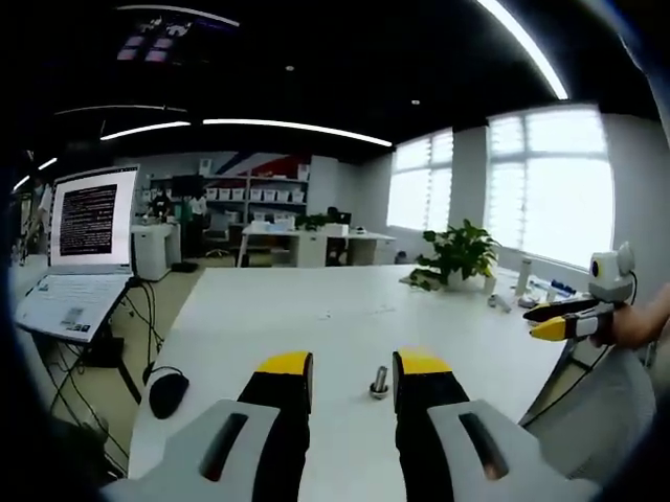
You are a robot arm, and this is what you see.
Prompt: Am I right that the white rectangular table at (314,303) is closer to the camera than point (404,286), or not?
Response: Yes

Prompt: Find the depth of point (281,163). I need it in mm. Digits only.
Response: 5513

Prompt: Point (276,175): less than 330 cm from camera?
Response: No

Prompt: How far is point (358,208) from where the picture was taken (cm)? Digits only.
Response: 626.4

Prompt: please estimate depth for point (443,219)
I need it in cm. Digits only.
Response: 336.6

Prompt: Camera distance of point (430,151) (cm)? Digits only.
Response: 358.6

